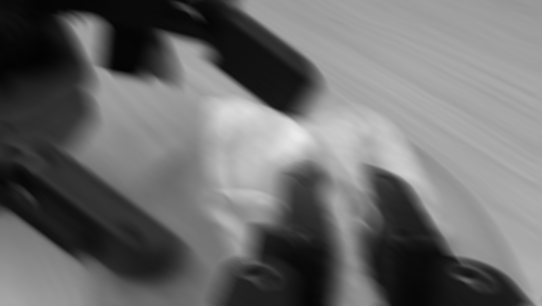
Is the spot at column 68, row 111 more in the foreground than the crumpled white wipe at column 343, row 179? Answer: No.
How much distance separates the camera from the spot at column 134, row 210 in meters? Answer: 0.11 m.
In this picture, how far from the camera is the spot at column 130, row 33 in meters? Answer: 0.17 m.
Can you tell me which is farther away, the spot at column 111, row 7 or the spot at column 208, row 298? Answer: The spot at column 111, row 7.
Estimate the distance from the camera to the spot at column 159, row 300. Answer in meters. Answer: 0.10 m.
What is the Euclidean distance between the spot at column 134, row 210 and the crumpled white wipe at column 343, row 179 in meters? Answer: 0.05 m.
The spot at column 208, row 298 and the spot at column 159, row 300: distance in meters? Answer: 0.01 m.
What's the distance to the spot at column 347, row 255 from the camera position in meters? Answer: 0.08 m.
